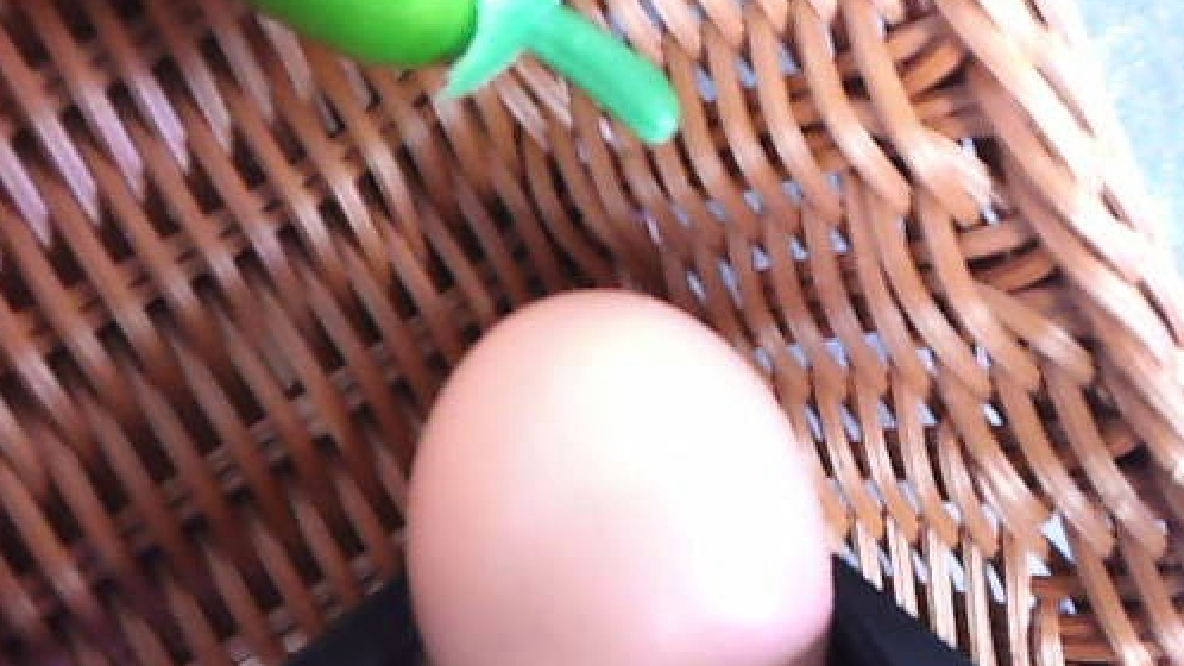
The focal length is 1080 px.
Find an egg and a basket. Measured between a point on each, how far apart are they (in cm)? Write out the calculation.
Egg: at (619, 536), depth ≈ 9.0 cm
Basket: at (179, 255), depth ≈ 12.0 cm
Offset in the image plane ≈ 5.5 cm
Depth offset = 12.0 - 9.0 = 3.0 cm
Distance = √(offset in the image plane² + depth offset²) = √(5.5² + 3.0²) = 6.3 cm
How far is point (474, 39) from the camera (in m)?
0.098
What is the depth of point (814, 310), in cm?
12.4
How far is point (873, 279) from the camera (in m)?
0.116
